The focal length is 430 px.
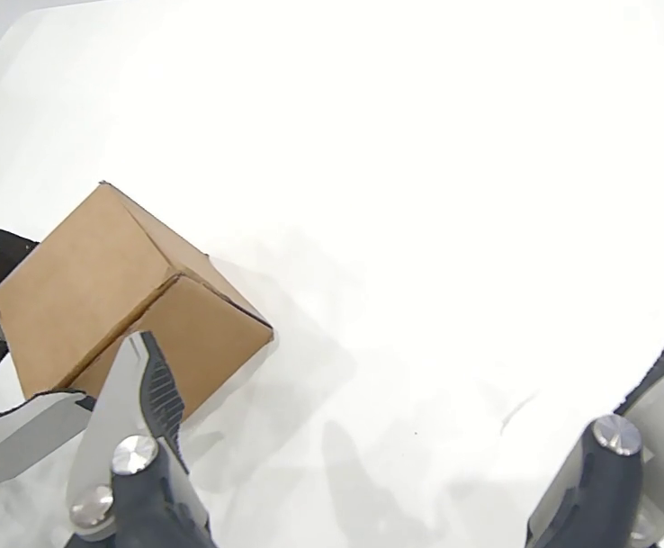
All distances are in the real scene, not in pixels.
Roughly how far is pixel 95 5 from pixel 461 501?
1.925 ft

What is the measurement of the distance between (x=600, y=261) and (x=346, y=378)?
5.54 inches

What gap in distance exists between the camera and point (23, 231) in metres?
0.38

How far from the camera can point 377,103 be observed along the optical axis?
0.29 metres

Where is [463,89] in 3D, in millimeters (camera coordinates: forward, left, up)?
(266, -80, 115)

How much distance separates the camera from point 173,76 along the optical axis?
387 millimetres

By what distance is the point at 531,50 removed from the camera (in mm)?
258

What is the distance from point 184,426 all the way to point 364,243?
0.478 ft

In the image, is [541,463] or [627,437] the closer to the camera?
[627,437]

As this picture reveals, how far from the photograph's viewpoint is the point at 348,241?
256 mm

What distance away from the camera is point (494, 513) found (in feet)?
0.56

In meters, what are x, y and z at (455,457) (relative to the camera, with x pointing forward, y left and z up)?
(0.188, -0.055, -0.084)

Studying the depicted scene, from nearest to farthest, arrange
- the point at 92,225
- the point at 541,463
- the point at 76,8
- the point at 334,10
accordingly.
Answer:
the point at 541,463, the point at 92,225, the point at 334,10, the point at 76,8

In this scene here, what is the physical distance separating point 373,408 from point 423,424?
26mm

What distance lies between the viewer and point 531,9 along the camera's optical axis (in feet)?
0.89

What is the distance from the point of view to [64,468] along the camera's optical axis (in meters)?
0.27

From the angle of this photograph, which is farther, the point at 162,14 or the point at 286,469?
the point at 162,14
